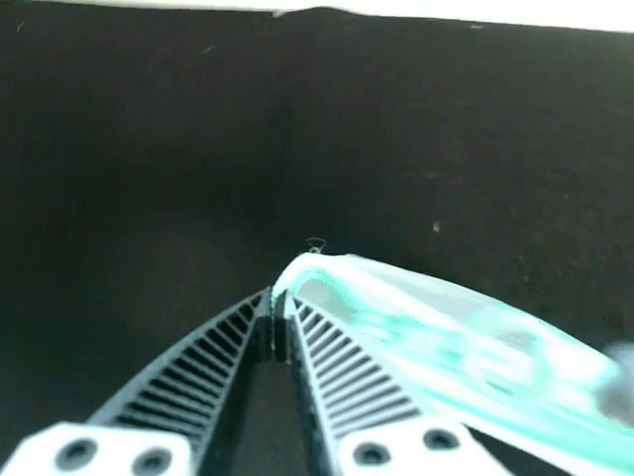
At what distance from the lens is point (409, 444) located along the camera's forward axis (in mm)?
74

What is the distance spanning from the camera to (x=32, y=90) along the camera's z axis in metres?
0.354

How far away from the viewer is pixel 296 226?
324 millimetres

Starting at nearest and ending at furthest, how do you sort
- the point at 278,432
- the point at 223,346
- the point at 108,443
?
the point at 108,443 → the point at 223,346 → the point at 278,432

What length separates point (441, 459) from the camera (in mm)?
71

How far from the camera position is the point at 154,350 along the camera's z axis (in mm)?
307

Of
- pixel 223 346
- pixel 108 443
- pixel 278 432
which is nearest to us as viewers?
pixel 108 443

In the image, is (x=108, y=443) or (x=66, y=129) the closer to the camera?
(x=108, y=443)

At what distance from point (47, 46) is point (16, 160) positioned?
9.7cm

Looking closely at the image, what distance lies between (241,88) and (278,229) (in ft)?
0.386

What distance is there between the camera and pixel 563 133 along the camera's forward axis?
0.332 m

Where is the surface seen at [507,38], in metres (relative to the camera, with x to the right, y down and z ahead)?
(0.152, -0.146, 0.342)

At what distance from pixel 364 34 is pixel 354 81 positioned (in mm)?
41

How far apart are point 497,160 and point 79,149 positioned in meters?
0.312

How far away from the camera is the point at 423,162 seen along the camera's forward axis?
33.4 centimetres

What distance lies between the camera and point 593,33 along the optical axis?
0.338 metres

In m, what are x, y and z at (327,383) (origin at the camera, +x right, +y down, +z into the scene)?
(0.004, 0.032, 0.095)

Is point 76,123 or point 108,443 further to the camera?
point 76,123

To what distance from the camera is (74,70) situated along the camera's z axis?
35.7 centimetres

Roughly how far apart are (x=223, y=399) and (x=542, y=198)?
11.76 inches

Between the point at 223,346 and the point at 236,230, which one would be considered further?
the point at 236,230

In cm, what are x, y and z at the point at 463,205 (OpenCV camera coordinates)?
(11.3, -1.9, 32.4)

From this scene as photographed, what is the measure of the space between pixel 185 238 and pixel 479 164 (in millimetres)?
221
